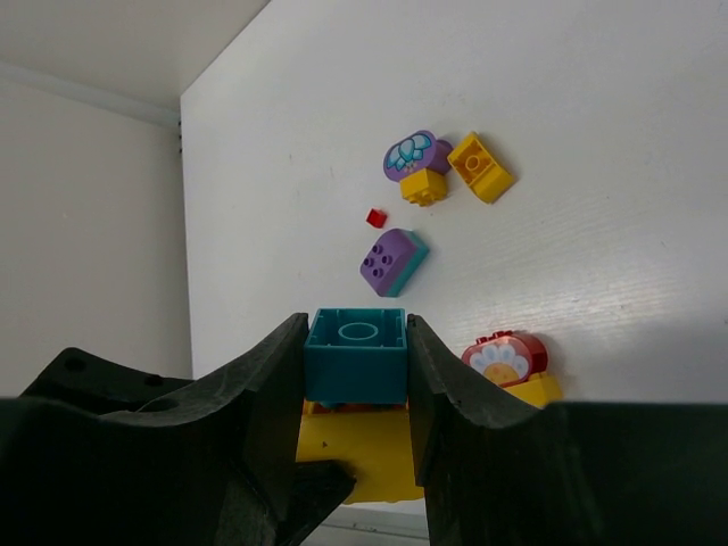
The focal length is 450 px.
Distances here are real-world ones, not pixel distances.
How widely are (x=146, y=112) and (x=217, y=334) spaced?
1.558 feet

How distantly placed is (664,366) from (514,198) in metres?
0.170

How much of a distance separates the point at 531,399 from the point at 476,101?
0.881 feet

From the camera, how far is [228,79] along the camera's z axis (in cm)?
72.7

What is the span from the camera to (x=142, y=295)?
760mm

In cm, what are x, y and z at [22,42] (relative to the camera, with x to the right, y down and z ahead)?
(-53.3, -34.4, 67.0)

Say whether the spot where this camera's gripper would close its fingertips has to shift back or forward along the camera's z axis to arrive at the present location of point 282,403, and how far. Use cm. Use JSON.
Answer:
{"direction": "back", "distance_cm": 4.3}

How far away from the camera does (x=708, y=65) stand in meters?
0.298

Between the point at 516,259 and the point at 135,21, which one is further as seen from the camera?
the point at 135,21

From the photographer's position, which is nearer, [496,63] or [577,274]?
[577,274]

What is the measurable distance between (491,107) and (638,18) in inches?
4.88

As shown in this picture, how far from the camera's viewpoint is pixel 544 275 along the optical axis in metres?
0.360

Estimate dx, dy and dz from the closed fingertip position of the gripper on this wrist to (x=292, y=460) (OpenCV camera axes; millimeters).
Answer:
(-16, 32, -31)

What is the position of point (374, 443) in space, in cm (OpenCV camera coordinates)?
(0.0, 5.4, 13.9)

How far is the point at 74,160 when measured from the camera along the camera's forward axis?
0.737 meters

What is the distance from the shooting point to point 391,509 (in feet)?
1.449

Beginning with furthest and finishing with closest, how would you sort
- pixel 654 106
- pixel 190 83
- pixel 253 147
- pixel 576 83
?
1. pixel 190 83
2. pixel 253 147
3. pixel 576 83
4. pixel 654 106

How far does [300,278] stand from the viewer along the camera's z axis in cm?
56.1

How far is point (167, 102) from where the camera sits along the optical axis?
85.5cm

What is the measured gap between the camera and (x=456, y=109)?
0.428 metres

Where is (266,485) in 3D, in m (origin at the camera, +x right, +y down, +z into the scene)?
(-0.022, 0.044, 0.090)

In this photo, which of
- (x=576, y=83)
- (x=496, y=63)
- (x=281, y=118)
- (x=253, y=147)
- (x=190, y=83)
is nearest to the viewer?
(x=576, y=83)

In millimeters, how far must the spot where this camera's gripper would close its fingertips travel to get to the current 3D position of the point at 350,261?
359

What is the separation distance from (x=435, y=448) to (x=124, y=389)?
0.158 meters

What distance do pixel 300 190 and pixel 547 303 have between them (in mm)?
345

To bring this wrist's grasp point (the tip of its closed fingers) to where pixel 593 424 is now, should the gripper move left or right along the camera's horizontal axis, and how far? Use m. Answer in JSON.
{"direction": "right", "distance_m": 0.022}

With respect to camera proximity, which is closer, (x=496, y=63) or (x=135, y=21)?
(x=496, y=63)
